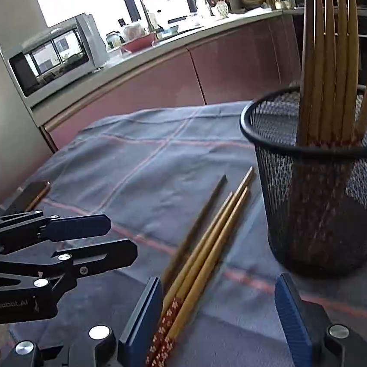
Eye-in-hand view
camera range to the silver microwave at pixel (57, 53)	79.5 cm
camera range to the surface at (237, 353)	12.4 cm
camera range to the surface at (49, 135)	68.8 cm
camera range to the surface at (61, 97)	69.8 cm
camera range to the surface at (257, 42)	158.2 cm
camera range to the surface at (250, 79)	156.5 cm
